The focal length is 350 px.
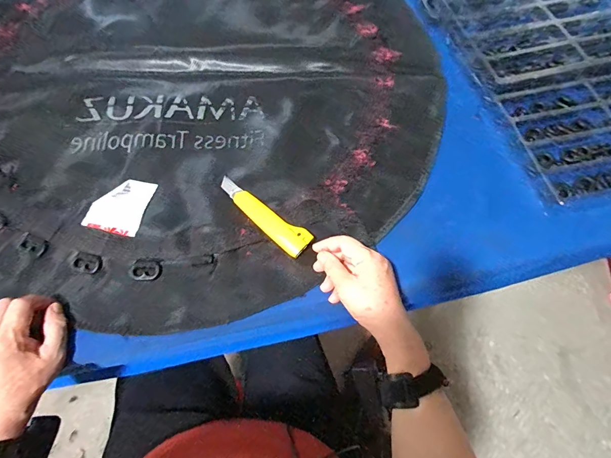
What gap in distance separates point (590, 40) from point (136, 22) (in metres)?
0.856

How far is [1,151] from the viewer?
0.566m

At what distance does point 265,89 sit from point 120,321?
0.435 m

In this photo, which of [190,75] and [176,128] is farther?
[190,75]

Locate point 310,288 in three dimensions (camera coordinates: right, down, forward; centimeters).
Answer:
(0.7, 7.9, 46.8)

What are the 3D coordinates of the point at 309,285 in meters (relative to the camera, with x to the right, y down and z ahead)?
(0.005, 0.076, 0.470)

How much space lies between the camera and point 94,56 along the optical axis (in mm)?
683

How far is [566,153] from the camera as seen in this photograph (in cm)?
54.8

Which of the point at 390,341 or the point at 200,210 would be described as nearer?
the point at 390,341

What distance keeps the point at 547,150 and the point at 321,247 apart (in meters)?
0.397

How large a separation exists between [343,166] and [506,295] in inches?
35.54

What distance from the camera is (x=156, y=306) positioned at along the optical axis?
46.5 cm

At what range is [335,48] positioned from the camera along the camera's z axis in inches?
26.55

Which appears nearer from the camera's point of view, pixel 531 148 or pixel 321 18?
pixel 531 148

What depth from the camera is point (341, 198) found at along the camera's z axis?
521 millimetres

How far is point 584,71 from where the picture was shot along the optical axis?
1.952 feet

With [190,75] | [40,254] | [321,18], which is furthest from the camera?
[321,18]

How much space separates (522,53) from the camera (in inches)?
23.53

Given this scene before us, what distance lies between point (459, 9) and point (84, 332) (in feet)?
2.671

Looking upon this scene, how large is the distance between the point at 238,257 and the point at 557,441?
3.769 feet

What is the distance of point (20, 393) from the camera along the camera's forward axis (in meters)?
0.400

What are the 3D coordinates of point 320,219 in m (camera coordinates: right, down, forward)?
(0.022, -0.014, 0.506)

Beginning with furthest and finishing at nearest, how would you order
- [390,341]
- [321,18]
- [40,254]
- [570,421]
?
1. [570,421]
2. [321,18]
3. [40,254]
4. [390,341]
